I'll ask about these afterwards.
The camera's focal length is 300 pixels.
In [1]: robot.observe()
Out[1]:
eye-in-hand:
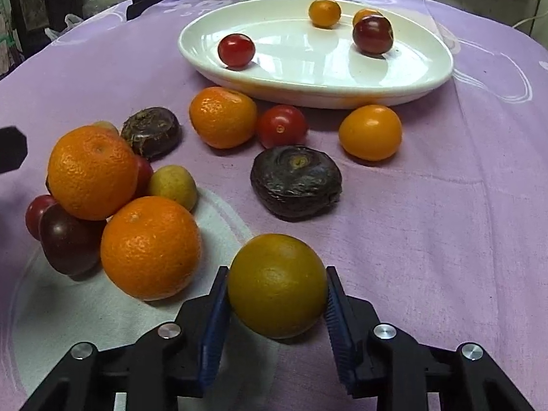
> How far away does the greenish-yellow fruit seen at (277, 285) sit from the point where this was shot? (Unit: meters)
0.10 m.
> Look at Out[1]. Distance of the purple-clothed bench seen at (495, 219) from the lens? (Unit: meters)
0.15 m from the camera.
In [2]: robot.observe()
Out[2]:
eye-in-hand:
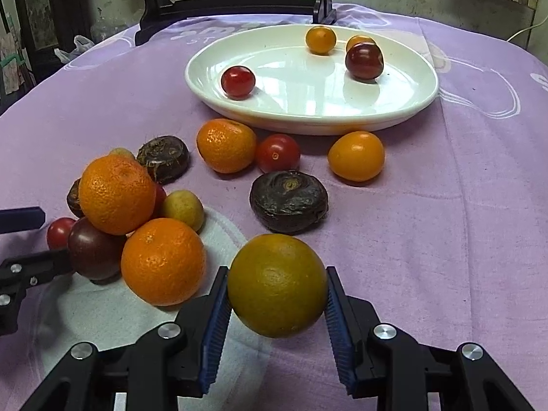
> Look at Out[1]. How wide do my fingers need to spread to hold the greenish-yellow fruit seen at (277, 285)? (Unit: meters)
Maybe 0.04 m.
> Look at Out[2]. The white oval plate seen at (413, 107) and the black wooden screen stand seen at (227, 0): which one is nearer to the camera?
It looks like the white oval plate is nearer.
